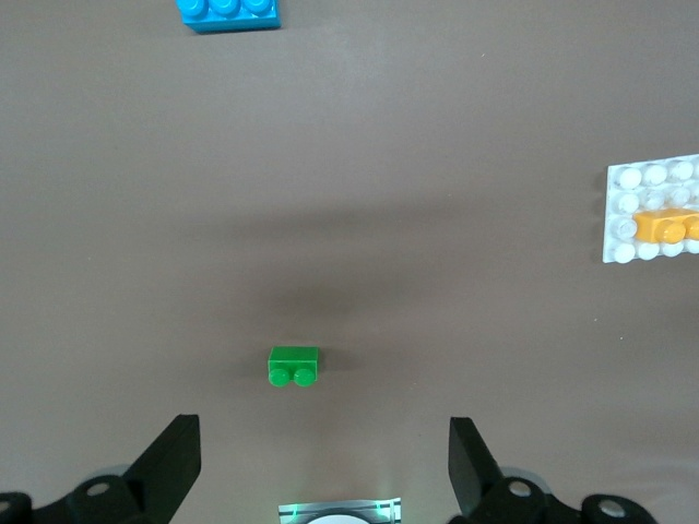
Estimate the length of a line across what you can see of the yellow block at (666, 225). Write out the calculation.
Actual size ≈ 4.0 cm
Opposite edges: (666, 210), (666, 242)
Size in the image = 242 - 210 = 32 px
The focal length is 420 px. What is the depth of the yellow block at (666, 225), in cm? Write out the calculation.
Distance from the camera = focal length × actual size / size in the image = 420 × 4.0 / 32 = 52.5 cm
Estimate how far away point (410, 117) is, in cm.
49.3
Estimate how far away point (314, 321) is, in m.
0.570
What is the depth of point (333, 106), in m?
0.486
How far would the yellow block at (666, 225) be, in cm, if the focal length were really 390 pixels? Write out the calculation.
Distance from the camera = focal length × actual size / size in the image = 390 × 4.0 / 32 = 48.8 cm
